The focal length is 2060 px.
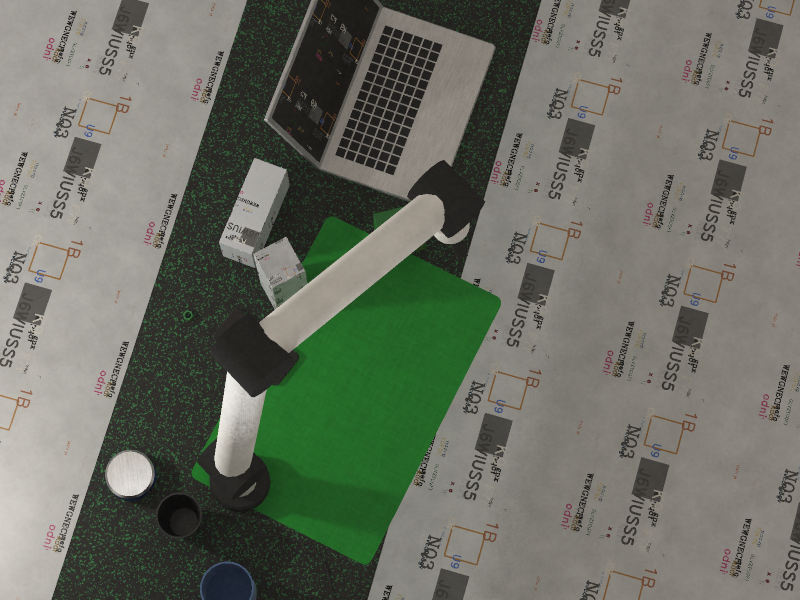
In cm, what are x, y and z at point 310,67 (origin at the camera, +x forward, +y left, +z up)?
(360.4, 15.6, 40.6)

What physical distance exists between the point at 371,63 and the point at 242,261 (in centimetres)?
43.6

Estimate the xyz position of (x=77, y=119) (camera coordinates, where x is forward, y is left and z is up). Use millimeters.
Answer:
(4439, 693, 388)

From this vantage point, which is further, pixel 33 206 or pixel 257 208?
pixel 33 206

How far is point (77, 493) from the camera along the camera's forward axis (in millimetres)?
4247

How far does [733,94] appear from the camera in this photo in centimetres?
445.7

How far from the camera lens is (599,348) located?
14.184 feet

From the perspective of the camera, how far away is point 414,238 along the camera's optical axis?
297.8 centimetres

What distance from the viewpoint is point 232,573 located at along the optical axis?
3530 mm

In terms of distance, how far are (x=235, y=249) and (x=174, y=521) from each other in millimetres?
480

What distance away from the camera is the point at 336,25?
11.969ft

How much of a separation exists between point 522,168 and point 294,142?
923mm

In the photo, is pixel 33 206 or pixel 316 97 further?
pixel 33 206

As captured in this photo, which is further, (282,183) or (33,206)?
(33,206)

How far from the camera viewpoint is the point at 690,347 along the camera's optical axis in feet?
14.19

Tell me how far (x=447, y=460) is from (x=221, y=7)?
1110 millimetres

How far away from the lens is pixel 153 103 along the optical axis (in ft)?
14.59
